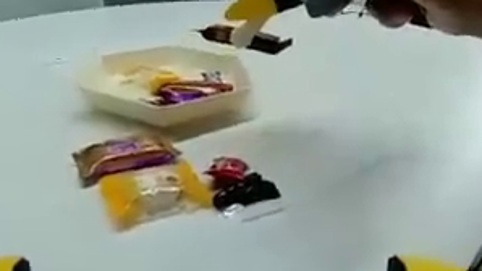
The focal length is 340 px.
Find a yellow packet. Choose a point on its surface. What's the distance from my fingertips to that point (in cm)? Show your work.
Where the fingertips would meet: pixel (197, 242), depth ≈ 12.4 cm
Yellow packet: pixel (154, 192), depth ≈ 23.7 cm
Forward = object depth - fingertip depth = 23.7 - 12.4 = 11.3 cm
Right of the fingertips ≈ -3.3 cm
Down from the fingertips ≈ 0.8 cm
Distance = √(forward² + right² + down²) = √(11.3² + (-3.3)² + 0.8²) = 11.8 cm
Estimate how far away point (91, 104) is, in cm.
37.3
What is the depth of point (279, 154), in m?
0.31
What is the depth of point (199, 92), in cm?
39.3
